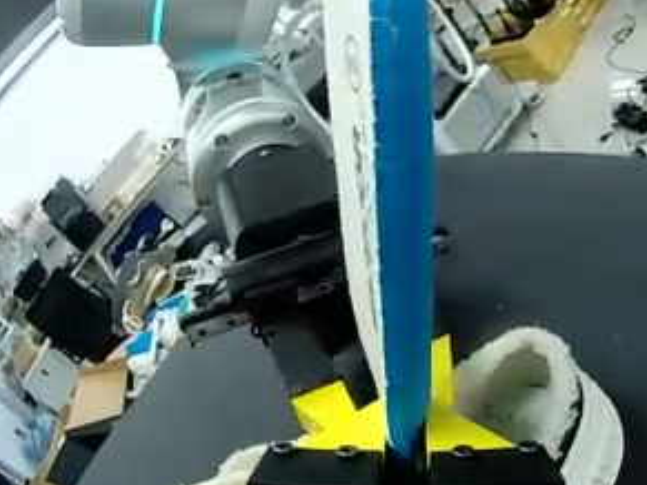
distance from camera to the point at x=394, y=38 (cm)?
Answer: 6.3 centimeters
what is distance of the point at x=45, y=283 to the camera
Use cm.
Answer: 302.4 centimeters
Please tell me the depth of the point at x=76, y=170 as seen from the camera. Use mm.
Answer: 4119 millimeters
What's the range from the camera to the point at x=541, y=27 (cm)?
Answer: 181.1 centimeters
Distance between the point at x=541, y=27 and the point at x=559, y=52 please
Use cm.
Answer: 15.3 centimeters
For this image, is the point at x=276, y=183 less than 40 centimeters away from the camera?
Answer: Yes
